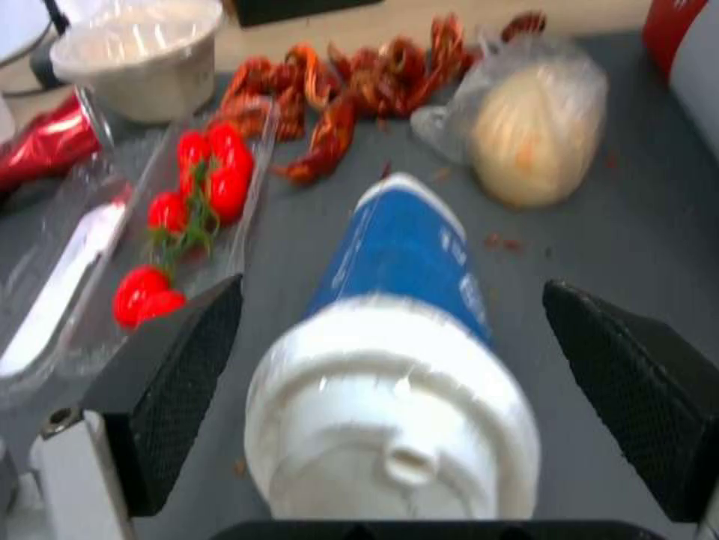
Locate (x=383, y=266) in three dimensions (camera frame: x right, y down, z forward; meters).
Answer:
(0.008, -0.001, 0.128)

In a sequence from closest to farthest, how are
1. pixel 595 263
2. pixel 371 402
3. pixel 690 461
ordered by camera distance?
pixel 690 461
pixel 371 402
pixel 595 263

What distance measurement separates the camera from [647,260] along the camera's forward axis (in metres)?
0.20

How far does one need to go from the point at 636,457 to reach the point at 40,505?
0.12 metres

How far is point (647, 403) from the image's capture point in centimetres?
7.8

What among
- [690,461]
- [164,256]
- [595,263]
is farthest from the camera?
[164,256]

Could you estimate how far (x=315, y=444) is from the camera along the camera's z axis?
9.9 centimetres

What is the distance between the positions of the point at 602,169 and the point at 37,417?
37.8 cm

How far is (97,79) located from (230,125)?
0.14m

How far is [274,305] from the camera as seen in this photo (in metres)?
0.23

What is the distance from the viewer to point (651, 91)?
11.58 inches

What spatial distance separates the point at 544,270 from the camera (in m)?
0.21

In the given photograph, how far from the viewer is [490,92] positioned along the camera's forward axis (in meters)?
0.24

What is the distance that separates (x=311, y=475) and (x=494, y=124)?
0.656 feet

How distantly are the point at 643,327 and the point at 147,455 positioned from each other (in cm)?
11.4

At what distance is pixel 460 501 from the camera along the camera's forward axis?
99 millimetres

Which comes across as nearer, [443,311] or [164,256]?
[443,311]

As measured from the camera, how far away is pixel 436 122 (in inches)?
11.51

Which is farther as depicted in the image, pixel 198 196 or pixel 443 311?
pixel 198 196

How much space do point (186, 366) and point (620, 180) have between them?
0.27 m

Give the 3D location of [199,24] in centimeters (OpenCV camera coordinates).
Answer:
(-16.2, -18.6, 36.4)

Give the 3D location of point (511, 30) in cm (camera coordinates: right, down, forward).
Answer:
(14.5, -17.3, 34.5)

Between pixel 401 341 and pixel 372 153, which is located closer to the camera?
pixel 401 341
